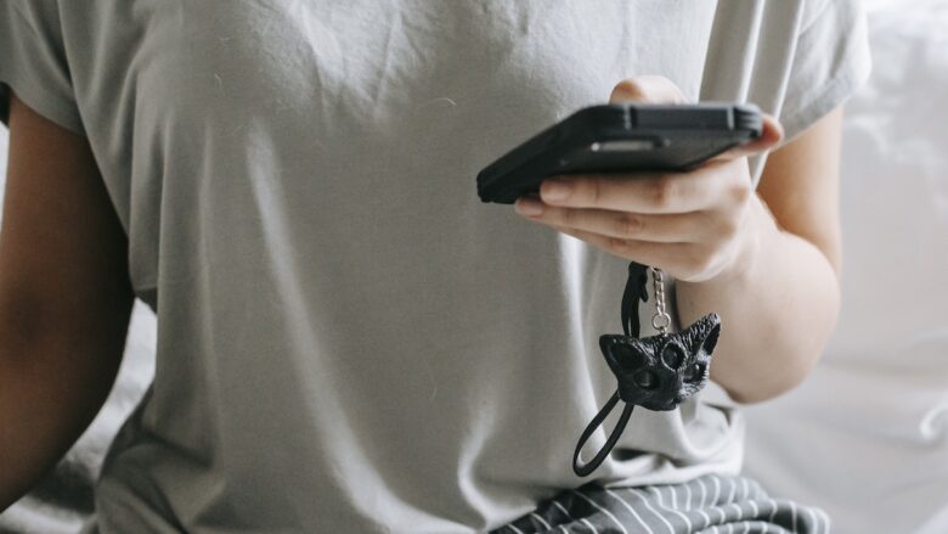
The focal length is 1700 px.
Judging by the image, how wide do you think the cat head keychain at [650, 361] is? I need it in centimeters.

5.8 centimeters

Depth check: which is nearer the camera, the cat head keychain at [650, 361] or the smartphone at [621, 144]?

the smartphone

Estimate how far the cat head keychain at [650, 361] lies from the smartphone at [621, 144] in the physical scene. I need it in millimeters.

162 millimeters

